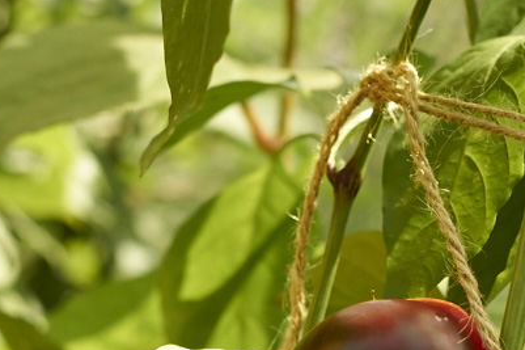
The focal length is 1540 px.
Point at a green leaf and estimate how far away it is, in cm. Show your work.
Location: (454, 168)
Edges: (399, 294), (512, 37)
Size in pixels = √((512 − 399)² + (294 − 37)²) = 281 px
True size ≈ 4.5 cm
Depth = focal length × true size ÷ size in pixels = 1540 × 4.5 ÷ 281 = 24.7 cm
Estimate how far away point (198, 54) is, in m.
0.246
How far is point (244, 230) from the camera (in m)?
0.326
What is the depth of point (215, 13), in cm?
24.5
